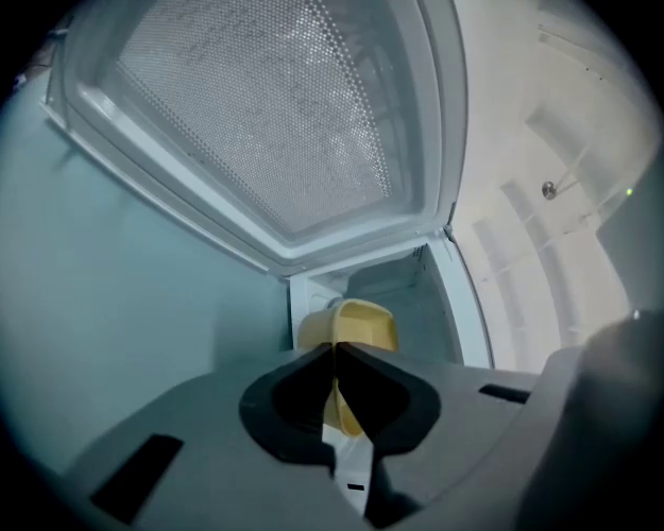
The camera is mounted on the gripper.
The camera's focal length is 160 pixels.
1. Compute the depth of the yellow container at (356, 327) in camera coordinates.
That's 19.0 cm.
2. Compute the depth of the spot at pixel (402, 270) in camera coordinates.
That's 30.6 cm.
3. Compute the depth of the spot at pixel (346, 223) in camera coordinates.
That's 16.7 cm.
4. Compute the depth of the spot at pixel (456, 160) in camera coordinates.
That's 9.3 cm.
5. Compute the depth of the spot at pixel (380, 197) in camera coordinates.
That's 13.8 cm.
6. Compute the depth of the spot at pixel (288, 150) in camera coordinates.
That's 9.7 cm.
